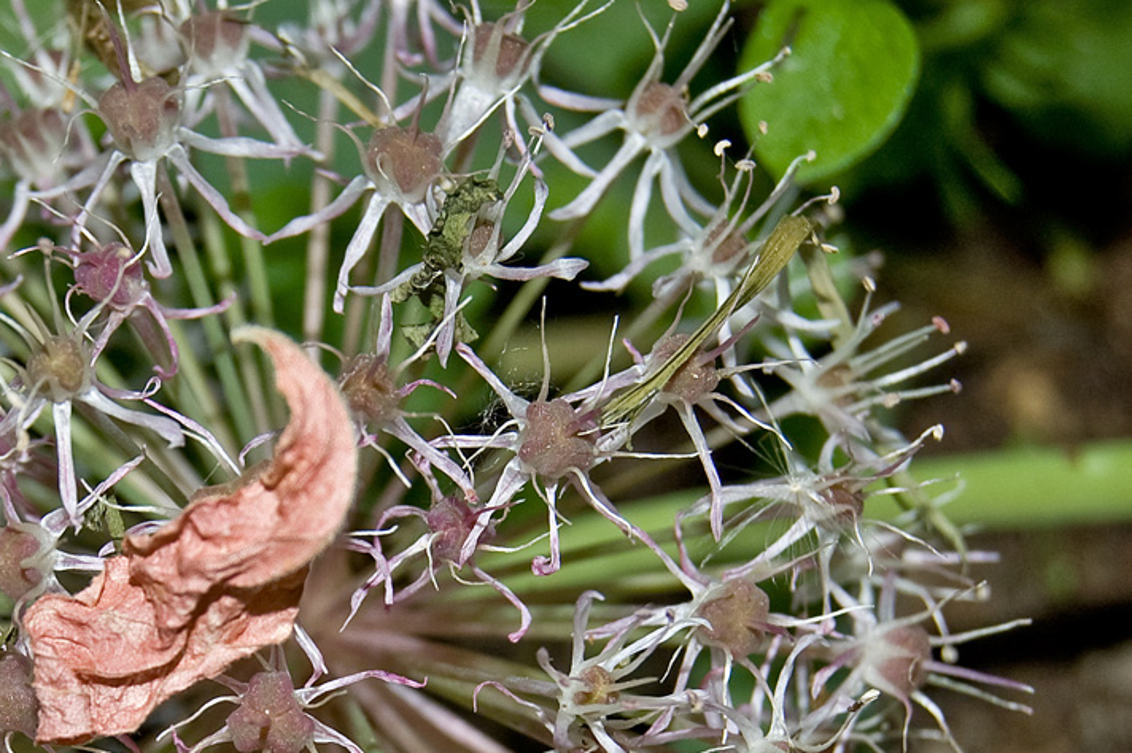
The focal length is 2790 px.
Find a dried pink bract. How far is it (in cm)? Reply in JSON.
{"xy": [199, 574], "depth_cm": 18.8}
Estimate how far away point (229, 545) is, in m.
0.187
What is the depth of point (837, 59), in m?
0.217
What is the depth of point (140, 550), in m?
0.189
